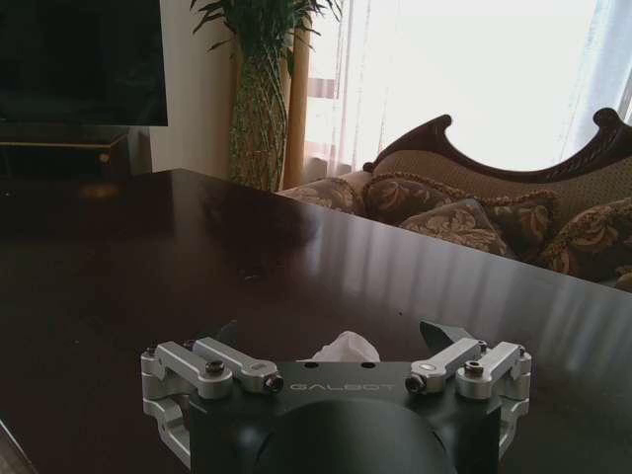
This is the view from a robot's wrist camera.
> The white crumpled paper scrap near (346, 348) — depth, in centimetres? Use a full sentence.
From where the picture was taken, the white crumpled paper scrap near (346, 348) is about 24.7 centimetres away.
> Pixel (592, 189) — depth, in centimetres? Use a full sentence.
From where the picture was taken, pixel (592, 189) is about 134.7 centimetres away.
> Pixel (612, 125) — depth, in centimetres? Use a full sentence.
From where the picture was taken, pixel (612, 125) is about 132.5 centimetres away.
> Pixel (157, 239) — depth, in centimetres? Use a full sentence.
From where the picture was taken, pixel (157, 239) is about 44.3 centimetres away.
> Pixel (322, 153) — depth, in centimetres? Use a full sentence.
From where the picture was taken, pixel (322, 153) is about 275.8 centimetres away.
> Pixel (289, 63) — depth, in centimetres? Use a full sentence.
From where the picture was taken, pixel (289, 63) is about 206.6 centimetres away.
